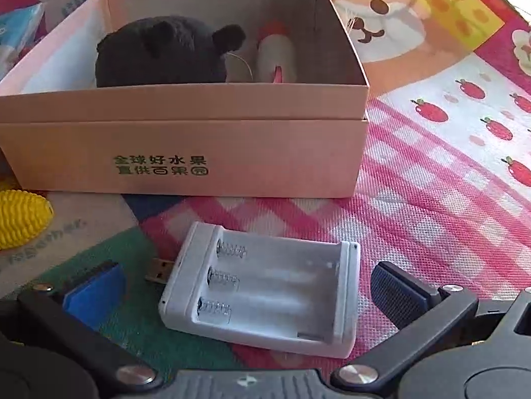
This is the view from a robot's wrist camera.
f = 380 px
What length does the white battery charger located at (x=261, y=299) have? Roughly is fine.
From one end to the other, the white battery charger located at (x=261, y=299) is roughly 75 mm.
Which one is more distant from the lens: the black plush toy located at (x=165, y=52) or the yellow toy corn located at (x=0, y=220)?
Of the black plush toy located at (x=165, y=52) and the yellow toy corn located at (x=0, y=220), the more remote from the camera is the black plush toy.
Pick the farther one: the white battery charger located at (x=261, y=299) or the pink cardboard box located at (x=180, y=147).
For the white battery charger located at (x=261, y=299) versus the pink cardboard box located at (x=180, y=147), the deeper object is the pink cardboard box.
